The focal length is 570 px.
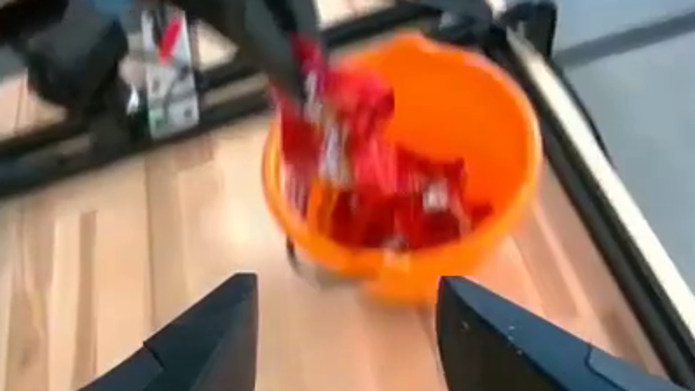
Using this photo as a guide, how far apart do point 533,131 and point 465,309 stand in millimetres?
263

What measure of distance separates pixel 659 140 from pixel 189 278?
1306mm

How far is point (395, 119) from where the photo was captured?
17.08 inches

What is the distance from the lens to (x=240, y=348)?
8.3 cm

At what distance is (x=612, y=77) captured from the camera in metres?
1.551

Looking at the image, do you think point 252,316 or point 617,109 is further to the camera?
point 617,109

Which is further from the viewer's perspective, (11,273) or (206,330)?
(11,273)

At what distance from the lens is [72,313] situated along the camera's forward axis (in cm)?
48.3

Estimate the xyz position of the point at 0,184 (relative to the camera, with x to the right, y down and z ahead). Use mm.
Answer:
(-347, -12, 545)

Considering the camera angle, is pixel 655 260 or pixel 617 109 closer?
pixel 655 260

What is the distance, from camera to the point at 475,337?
0.295 ft

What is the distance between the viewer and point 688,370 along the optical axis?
0.367 m

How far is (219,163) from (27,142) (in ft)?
0.727

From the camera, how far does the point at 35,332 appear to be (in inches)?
18.83

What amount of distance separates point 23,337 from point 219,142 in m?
0.251

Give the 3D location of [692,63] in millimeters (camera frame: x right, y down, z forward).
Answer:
(885, -338, 1527)

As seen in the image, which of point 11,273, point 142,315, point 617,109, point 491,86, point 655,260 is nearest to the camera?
point 491,86

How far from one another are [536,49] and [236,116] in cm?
29.5

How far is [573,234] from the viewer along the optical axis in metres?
0.443

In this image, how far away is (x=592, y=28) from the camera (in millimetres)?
1655

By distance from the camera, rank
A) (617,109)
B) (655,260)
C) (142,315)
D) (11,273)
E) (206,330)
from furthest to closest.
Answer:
(617,109) > (11,273) > (142,315) > (655,260) > (206,330)

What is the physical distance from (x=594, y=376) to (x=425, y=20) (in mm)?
550

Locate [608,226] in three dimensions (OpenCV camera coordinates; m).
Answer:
(0.190, 0.023, 0.429)
